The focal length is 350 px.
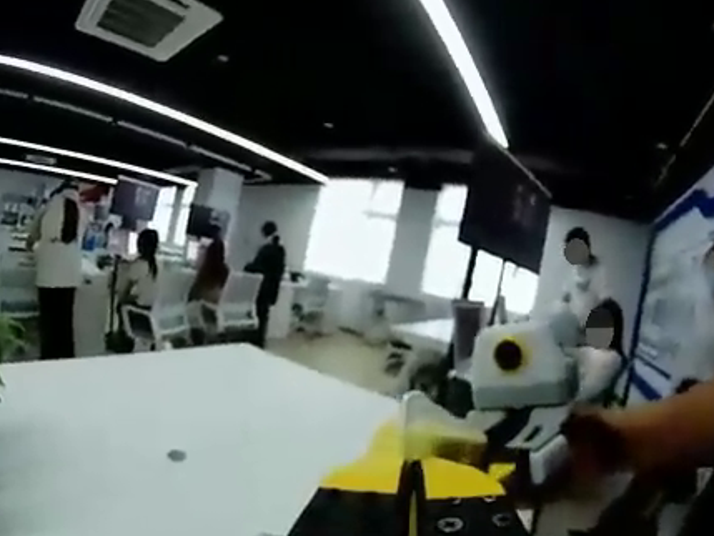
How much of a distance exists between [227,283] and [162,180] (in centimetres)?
413.9

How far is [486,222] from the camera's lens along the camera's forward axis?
1.000 meters

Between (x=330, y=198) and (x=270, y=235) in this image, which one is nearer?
(x=270, y=235)

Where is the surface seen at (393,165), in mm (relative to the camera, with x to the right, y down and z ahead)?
(482, -1432, 4774)

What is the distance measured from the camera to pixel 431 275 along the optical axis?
4.642 metres

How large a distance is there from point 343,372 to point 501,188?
2712 mm

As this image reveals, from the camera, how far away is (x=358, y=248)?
520.0 cm

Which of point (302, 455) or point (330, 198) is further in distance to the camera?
point (330, 198)

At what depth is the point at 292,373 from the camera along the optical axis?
113.0cm

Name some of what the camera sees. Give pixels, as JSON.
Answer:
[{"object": "white table", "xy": [97, 471]}]

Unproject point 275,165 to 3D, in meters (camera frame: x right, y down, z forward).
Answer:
(-1.411, -1.718, 5.690)

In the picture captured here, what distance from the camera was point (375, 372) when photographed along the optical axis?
3.525 meters

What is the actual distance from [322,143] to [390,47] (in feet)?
7.842

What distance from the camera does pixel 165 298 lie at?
7.753ft

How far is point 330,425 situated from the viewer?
0.804 metres

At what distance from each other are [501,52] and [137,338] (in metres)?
3.432

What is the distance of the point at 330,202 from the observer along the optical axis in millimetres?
5557

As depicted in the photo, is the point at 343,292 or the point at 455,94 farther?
the point at 343,292
